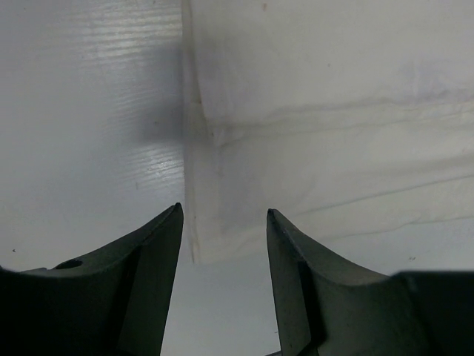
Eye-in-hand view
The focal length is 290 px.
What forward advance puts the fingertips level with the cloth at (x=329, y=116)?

around 11.4 cm

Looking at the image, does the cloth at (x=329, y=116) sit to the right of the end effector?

yes

